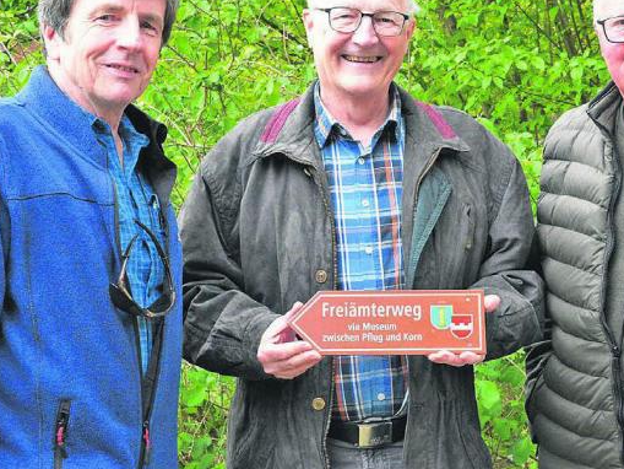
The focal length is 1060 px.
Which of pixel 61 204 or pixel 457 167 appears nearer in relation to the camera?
pixel 61 204

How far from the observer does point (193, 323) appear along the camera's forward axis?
3170 mm

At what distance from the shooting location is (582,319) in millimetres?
3054

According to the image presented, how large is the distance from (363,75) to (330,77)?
0.11 metres

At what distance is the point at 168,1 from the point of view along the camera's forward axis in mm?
2810

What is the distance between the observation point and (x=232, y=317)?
3087 millimetres

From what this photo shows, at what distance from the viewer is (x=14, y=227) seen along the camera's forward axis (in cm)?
239

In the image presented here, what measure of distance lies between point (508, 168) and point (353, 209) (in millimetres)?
525

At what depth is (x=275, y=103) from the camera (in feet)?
15.4

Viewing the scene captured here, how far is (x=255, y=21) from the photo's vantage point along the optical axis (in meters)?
5.28

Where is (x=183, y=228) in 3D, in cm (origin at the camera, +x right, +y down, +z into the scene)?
(-39, -2, 325)

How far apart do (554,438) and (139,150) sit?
150 cm

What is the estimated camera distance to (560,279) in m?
3.16

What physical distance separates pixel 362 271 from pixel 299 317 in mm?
300

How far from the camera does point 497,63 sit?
5.75m

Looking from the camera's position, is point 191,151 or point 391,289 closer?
point 391,289

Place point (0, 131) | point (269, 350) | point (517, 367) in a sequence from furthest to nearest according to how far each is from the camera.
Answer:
point (517, 367), point (269, 350), point (0, 131)

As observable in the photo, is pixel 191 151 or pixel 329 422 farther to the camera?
pixel 191 151

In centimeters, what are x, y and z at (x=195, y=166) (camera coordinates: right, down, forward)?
(-52, -31, 477)

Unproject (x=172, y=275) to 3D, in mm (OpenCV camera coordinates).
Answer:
(-365, 107, 2789)

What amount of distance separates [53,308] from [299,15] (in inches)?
164

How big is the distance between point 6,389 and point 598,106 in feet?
6.20

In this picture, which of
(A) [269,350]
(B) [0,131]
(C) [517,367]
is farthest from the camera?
(C) [517,367]
